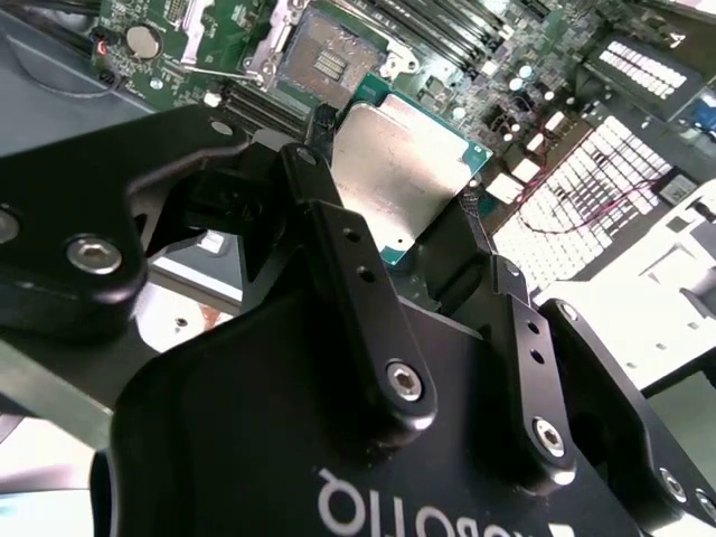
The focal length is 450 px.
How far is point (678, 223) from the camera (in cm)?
19.8
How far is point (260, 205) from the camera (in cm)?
11.2
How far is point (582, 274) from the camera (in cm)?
23.7
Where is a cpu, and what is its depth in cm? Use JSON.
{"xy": [397, 168], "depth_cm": 14.9}
